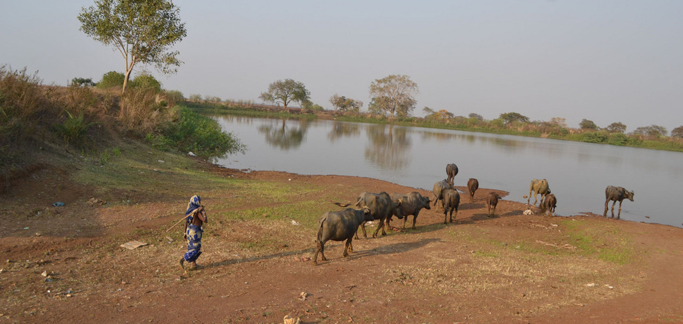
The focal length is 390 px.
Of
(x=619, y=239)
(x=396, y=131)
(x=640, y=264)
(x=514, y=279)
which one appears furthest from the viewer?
(x=396, y=131)

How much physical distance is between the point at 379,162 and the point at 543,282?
21.4 metres

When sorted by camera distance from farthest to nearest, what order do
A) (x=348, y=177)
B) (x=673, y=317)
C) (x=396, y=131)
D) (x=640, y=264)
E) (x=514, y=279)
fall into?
1. (x=396, y=131)
2. (x=348, y=177)
3. (x=640, y=264)
4. (x=514, y=279)
5. (x=673, y=317)

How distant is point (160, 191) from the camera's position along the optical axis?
12.7m

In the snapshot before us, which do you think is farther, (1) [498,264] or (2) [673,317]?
(1) [498,264]

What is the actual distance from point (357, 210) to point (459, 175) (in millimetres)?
17941

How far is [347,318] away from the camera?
19.1ft

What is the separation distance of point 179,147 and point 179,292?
19.4 meters

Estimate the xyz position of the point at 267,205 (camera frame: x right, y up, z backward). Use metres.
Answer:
(-2.40, -1.42, -12.68)

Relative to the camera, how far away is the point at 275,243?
930cm

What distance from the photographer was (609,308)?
684cm

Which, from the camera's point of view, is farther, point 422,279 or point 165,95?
point 165,95

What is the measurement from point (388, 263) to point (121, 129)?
1775cm

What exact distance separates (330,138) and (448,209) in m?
31.8

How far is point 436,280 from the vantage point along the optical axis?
7.57 meters

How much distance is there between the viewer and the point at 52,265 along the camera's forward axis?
6.79 m

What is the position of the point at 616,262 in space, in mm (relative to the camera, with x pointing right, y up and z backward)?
(6974, -2559, -9875)

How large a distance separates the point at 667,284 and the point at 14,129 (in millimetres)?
17442

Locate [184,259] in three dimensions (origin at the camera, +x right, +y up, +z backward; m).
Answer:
(-2.95, -1.83, -7.33)

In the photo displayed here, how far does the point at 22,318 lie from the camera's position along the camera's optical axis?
5039 mm

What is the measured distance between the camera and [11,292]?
224 inches

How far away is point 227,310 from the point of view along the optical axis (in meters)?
5.75

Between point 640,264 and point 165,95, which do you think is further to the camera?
point 165,95
